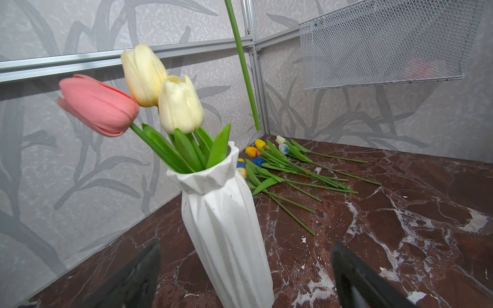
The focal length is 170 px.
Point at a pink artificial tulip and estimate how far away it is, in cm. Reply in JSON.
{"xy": [96, 103], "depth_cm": 11.9}
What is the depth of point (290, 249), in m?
0.33
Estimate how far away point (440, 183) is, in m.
0.38
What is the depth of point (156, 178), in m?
0.55
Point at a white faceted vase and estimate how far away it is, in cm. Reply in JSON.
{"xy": [218, 207], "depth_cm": 16.1}
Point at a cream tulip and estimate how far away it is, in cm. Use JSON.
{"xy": [144, 69], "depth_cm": 13.1}
